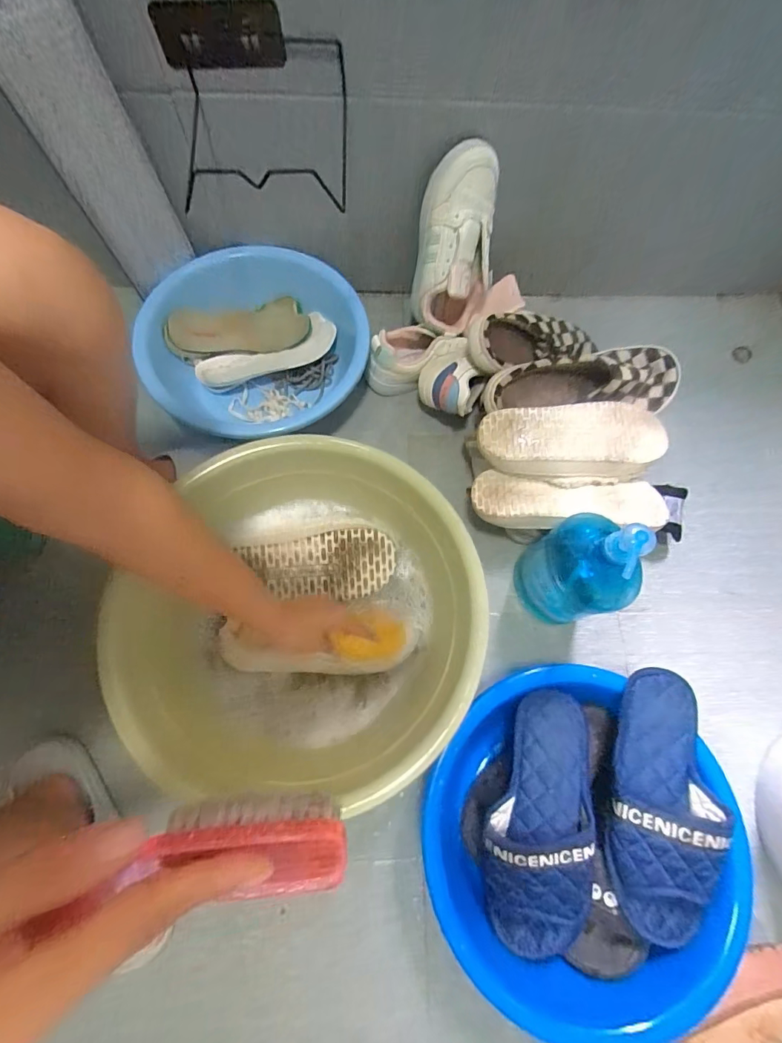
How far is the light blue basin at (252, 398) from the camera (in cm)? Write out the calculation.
Edge pixels: (131, 343), (369, 343)
Actual size across the view ~ 38.6 cm
Size in pixels = 369 - 131 = 238 px
Focal length ~ 450 px
Depth = focal length * actual size / size in pixels = 450 * 38.6 / 238 = 73.0 cm
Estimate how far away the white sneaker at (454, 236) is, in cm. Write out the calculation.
Edge pixels: (467, 139), (446, 332)
Actual size across the view ~ 28.0 cm
Size in pixels = sqrt((467 - 446)**2 + (332 - 139)**2) = 194 px
Depth = focal length * actual size / size in pixels = 450 * 28.0 / 194 = 64.9 cm
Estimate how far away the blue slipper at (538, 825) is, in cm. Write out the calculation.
Edge pixels: (540, 689), (540, 961)
Actual size across the view ~ 30.4 cm
Size in pixels = 961 - 689 = 272 px
Depth = focal length * actual size / size in pixels = 450 * 30.4 / 272 = 50.3 cm
